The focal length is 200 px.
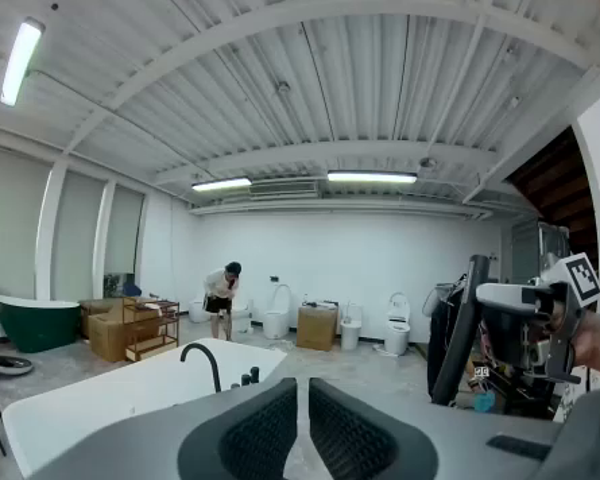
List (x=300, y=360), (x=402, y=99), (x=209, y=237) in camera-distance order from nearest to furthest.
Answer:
(x=402, y=99)
(x=300, y=360)
(x=209, y=237)

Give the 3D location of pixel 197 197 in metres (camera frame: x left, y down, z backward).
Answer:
(2.471, -1.089, -4.729)

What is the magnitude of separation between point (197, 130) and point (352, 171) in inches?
84.10

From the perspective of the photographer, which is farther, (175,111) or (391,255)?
(391,255)

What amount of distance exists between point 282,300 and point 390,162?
308.7 cm

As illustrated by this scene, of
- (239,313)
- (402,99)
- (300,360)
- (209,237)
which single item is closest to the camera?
(402,99)

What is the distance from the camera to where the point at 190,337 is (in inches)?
117.83

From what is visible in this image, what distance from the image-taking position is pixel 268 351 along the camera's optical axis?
4.455 feet

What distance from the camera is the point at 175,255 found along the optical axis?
436.2 cm

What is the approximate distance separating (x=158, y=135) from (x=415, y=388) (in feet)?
15.29

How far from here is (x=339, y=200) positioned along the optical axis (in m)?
3.75

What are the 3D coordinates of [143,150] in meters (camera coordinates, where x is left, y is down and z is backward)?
(2.469, -1.529, -2.778)

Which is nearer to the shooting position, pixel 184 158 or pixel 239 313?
pixel 184 158

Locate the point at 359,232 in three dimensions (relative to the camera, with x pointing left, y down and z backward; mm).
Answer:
(-1171, -163, -3993)

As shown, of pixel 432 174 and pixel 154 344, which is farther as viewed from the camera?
pixel 432 174

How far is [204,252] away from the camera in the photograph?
4.86 metres

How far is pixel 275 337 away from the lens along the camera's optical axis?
3375mm

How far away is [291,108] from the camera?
2150 mm

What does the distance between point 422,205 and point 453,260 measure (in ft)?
4.08

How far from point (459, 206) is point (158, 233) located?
596.0 cm

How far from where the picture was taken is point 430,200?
143.94 inches

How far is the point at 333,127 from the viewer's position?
7.859 ft

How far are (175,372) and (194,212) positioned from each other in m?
4.33
